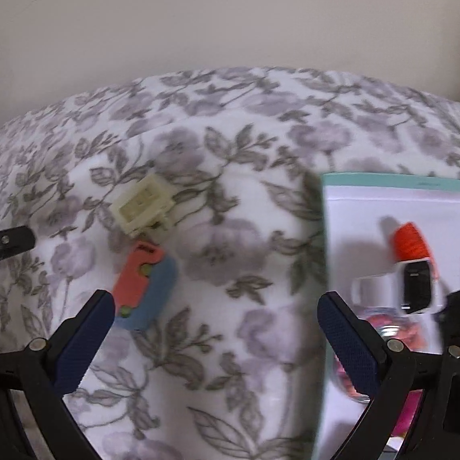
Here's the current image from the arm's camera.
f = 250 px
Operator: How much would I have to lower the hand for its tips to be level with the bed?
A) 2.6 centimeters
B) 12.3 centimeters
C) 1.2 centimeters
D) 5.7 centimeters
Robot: D)
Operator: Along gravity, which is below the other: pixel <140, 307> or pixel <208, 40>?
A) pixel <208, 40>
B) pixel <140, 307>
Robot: B)
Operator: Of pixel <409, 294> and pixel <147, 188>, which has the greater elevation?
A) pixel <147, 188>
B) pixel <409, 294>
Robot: B)
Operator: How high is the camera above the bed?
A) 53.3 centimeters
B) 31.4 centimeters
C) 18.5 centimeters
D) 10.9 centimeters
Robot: C)
